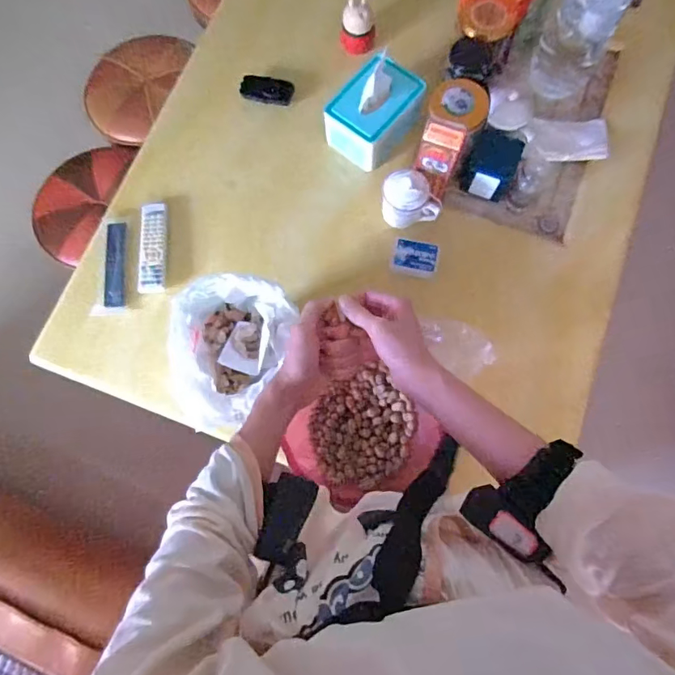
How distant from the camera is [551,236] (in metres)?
0.96

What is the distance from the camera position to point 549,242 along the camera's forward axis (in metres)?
0.93

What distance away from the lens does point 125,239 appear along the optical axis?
0.94 m

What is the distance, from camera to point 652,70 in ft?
3.36

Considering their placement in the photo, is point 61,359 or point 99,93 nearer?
point 61,359

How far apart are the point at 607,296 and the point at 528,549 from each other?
67.6 centimetres

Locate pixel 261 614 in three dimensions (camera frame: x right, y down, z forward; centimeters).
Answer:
(-5.8, 21.1, 36.5)

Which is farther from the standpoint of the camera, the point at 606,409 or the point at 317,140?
the point at 606,409

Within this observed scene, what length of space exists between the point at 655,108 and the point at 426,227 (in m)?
0.58

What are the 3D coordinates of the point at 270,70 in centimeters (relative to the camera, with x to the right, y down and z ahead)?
(-14.4, -57.6, 103.4)

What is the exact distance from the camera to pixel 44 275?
2.39m

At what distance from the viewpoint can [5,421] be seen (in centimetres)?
159.4

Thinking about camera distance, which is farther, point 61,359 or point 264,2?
point 264,2

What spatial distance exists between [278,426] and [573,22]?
0.91m

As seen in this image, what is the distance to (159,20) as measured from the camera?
2.15 metres

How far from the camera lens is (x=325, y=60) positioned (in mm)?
1036

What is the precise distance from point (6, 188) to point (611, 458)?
102.62 inches

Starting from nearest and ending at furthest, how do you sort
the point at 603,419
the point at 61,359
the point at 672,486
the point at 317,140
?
the point at 61,359, the point at 317,140, the point at 672,486, the point at 603,419

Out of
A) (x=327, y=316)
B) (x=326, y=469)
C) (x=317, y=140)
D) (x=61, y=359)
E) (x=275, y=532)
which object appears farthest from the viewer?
(x=317, y=140)

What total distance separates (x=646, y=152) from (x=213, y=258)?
2.934 ft

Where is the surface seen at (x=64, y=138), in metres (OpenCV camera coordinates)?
(-1.318, -0.959, 2.312)

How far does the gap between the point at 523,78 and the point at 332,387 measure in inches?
29.98

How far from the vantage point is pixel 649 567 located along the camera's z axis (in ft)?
1.09
